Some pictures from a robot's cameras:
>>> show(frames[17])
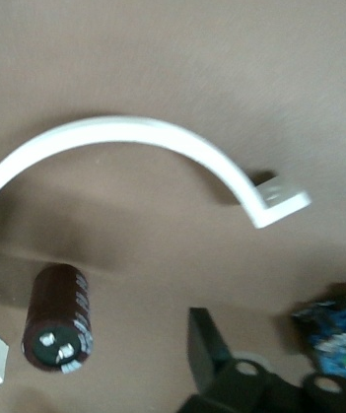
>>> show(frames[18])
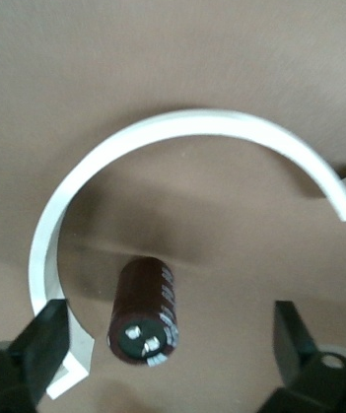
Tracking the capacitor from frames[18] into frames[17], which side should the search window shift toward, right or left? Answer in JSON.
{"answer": "left"}
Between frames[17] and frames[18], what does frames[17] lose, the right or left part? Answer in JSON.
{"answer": "left"}
